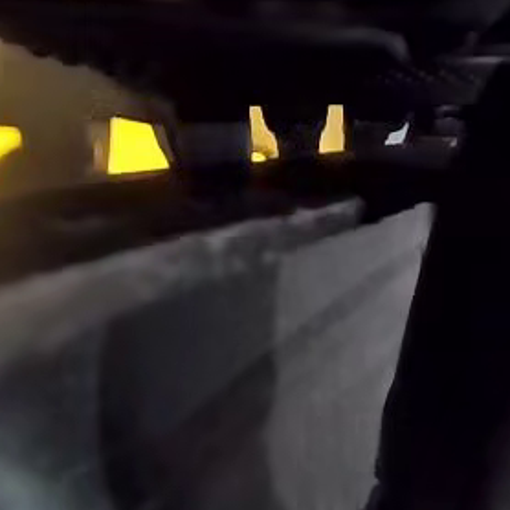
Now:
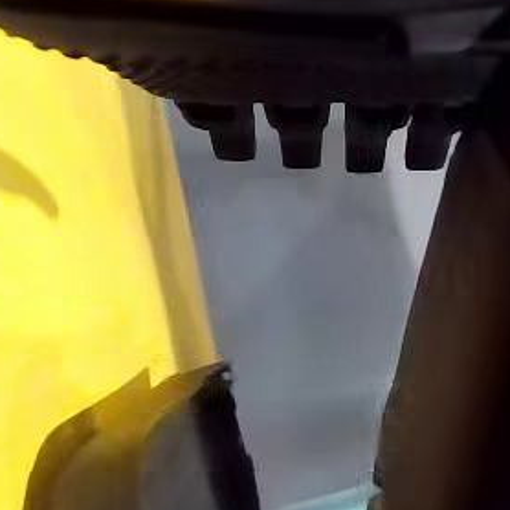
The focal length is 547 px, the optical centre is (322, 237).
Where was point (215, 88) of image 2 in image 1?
on the gripper
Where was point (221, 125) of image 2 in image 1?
on the gripper
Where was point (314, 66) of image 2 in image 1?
on the gripper
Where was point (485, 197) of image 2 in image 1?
on the gripper
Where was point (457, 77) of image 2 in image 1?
on the gripper
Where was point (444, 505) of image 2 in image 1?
on the gripper
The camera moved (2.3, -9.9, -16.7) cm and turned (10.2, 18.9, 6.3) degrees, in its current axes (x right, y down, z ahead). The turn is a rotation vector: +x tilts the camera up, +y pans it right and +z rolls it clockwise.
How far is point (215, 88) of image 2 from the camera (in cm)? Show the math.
Same point in image 1: it moves with the camera, so can't triangulate
Depth by eye ~ 7.3 cm
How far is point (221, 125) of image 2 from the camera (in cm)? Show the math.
Same point in image 1: it moves with the camera, so can't triangulate
Depth by eye ~ 11.3 cm
